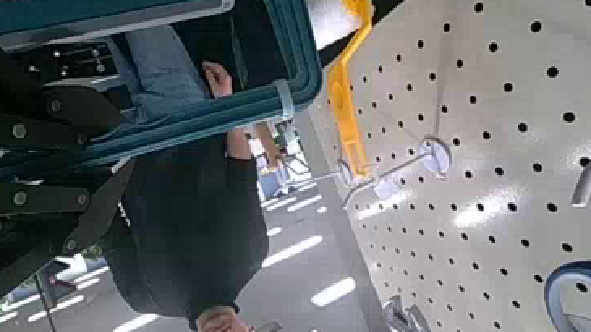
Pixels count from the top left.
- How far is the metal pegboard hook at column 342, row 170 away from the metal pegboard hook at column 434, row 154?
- 173 mm.
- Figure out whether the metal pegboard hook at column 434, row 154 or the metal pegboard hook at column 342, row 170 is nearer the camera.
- The metal pegboard hook at column 434, row 154.
